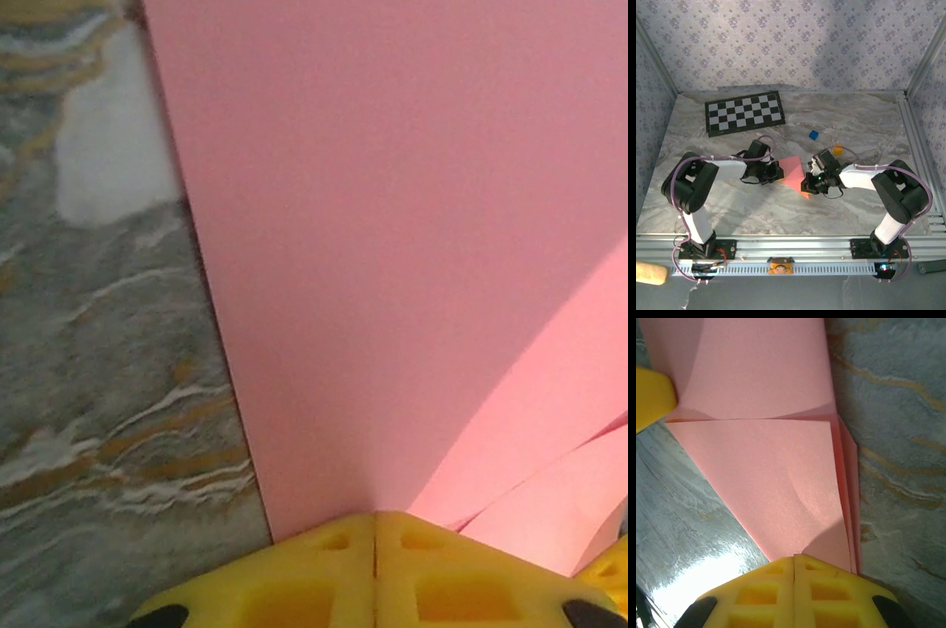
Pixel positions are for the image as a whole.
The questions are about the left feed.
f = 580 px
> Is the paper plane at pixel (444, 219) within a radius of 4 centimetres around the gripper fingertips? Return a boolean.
False
